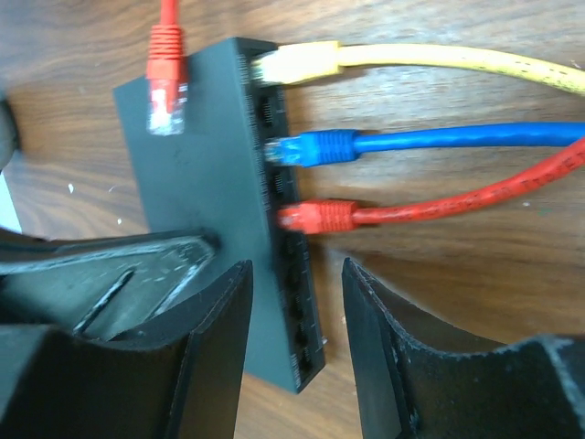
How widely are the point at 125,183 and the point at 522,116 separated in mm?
255

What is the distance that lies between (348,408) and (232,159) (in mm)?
141

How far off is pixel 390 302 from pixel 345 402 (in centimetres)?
11.7

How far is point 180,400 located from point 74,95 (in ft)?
0.981

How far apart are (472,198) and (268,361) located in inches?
4.84

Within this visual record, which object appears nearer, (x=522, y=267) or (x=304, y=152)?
(x=522, y=267)

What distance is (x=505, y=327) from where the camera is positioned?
127mm

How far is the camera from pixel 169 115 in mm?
149

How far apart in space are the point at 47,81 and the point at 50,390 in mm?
357

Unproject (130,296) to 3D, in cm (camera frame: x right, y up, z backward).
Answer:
(-7.6, -3.2, -16.1)

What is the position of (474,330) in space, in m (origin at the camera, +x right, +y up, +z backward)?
(0.066, -0.040, -0.134)

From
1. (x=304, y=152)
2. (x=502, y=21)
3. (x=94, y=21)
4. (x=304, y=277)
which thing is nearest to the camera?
(x=502, y=21)

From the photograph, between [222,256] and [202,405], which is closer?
[202,405]

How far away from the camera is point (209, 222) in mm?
174

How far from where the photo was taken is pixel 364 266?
157 mm

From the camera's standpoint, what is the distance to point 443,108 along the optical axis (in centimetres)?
11.9

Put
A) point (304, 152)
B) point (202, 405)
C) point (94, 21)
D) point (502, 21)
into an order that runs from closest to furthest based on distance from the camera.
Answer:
point (202, 405) < point (502, 21) < point (304, 152) < point (94, 21)

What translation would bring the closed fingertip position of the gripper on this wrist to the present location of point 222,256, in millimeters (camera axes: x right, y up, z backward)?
(-36, 3, -26)

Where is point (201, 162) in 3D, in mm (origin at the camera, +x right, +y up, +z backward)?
(-45, 29, -164)

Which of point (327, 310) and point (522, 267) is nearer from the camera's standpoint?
point (522, 267)

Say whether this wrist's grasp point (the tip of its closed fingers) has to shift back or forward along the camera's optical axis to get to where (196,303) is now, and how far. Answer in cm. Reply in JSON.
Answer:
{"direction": "back", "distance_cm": 5.3}

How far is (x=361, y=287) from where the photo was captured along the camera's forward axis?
0.363 feet

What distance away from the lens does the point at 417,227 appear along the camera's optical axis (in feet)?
0.448

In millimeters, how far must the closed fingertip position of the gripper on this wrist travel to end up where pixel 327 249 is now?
23

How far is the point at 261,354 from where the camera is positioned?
0.180 meters

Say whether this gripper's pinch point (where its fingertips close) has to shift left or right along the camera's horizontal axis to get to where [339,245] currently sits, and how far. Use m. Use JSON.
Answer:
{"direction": "right", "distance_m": 0.019}

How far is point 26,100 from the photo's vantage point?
345 mm
